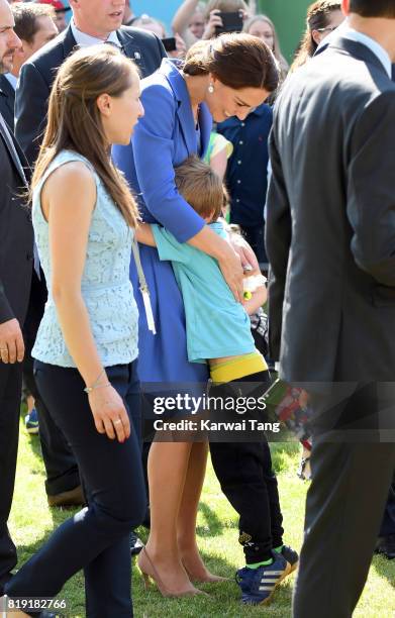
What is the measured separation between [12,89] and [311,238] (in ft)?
16.8

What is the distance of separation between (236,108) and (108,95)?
167 centimetres

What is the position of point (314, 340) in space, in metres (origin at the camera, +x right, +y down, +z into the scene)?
(0.29, 0.08, 5.45)

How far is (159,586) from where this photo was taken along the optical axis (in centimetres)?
768

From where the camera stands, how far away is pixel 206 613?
290 inches

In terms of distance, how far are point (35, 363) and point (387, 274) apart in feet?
4.41

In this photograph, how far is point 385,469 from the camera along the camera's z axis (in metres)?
5.54

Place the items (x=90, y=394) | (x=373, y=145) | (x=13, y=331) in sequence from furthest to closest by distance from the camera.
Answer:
(x=13, y=331) > (x=90, y=394) > (x=373, y=145)

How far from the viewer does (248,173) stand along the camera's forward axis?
14250mm

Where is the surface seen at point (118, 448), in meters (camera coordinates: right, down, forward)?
(-0.21, 0.38, 5.95)

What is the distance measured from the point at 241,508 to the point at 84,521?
5.09 ft

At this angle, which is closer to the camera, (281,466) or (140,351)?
(140,351)

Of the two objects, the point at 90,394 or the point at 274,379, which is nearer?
the point at 90,394

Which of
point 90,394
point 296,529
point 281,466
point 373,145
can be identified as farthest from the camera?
point 281,466

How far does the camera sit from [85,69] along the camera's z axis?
6.03 metres

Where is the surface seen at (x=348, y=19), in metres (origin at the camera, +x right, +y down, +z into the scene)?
(0.38, -0.72, 5.48)

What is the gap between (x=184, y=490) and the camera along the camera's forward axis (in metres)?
8.06

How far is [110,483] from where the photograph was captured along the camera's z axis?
592cm

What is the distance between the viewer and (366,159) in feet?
16.3

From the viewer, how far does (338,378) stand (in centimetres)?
548

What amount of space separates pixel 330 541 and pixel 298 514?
361 cm

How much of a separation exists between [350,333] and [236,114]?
2.47 meters

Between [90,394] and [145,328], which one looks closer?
[90,394]
